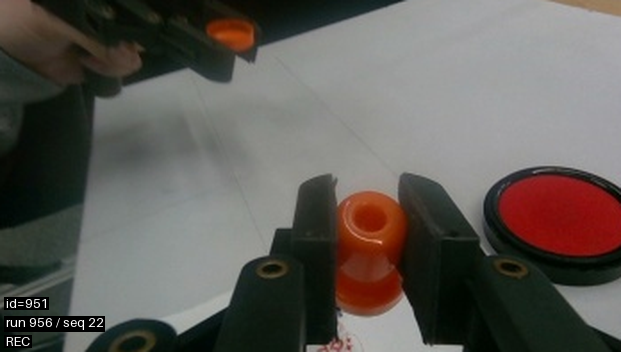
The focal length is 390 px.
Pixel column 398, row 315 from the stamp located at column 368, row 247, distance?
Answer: About 9.4 cm.
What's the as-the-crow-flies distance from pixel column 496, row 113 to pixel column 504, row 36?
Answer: About 14.5 cm.
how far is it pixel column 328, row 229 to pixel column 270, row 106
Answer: About 28.6 cm.
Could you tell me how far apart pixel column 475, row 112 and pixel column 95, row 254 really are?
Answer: About 27.3 cm.
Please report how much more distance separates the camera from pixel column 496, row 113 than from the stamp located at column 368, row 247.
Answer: About 18.4 cm.
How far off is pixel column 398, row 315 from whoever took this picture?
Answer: About 16.7 cm.
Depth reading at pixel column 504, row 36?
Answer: About 37.1 cm.
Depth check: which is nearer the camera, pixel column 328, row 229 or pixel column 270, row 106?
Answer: Pixel column 328, row 229.
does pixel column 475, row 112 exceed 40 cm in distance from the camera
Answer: No.
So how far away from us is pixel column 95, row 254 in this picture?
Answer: About 24.1 cm.
